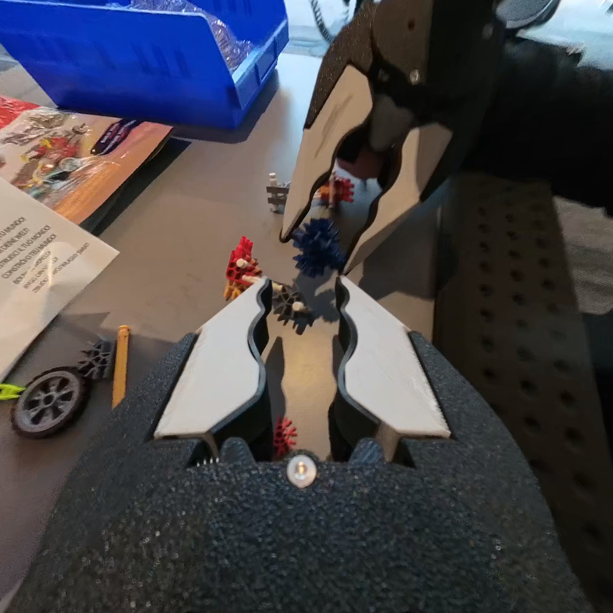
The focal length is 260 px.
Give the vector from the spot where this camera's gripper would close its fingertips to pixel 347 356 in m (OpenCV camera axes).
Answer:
(0.015, 0.034, -0.058)

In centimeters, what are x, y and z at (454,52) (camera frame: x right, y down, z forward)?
(8.0, -13.8, 14.0)

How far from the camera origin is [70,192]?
9.54 inches

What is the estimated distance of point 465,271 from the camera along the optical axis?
0.658ft

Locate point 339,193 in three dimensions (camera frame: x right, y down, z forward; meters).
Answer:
(0.032, -0.110, 0.252)

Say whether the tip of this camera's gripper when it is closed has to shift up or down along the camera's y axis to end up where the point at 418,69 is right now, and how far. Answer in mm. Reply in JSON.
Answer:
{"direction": "up", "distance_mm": 115}

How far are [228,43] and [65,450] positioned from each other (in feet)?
1.586

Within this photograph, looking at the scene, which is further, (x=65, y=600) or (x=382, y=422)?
(x=382, y=422)

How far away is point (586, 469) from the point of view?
139 mm

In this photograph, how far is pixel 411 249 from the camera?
0.237 meters

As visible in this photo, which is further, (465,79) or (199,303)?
(199,303)

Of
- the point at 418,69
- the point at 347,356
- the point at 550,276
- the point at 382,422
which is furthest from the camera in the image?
the point at 550,276

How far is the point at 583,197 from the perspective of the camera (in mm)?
251

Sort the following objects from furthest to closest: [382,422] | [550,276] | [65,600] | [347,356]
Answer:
[550,276]
[347,356]
[382,422]
[65,600]

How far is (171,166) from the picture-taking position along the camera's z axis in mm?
294

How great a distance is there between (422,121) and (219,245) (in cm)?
18.3

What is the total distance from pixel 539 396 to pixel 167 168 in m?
0.393

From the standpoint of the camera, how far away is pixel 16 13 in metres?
0.263

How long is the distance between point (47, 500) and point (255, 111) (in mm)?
432

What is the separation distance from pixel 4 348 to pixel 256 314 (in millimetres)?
99

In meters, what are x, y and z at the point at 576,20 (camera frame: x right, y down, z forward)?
(2.476, -2.619, 2.356)

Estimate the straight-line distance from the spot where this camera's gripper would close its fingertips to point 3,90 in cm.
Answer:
58.8

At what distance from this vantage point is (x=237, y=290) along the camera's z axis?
206mm

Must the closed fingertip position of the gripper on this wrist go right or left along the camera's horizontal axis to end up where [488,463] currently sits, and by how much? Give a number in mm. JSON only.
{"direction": "right", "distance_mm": 39}

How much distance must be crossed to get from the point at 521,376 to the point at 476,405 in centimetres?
13.1

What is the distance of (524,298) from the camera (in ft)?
0.617

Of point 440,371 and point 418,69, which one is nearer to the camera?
point 440,371
